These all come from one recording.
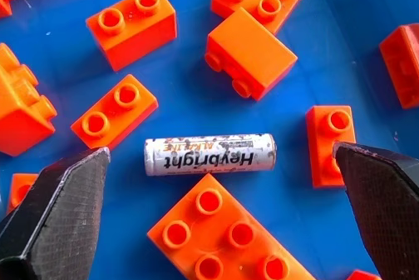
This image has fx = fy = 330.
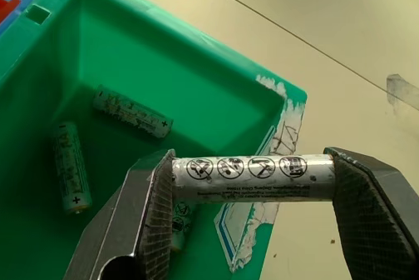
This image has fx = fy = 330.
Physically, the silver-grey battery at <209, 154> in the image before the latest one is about 49 mm in length.
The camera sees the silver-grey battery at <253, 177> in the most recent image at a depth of 95 mm.
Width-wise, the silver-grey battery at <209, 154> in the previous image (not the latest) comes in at 13 mm.
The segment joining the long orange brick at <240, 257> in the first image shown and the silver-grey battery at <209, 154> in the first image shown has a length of 37 mm.
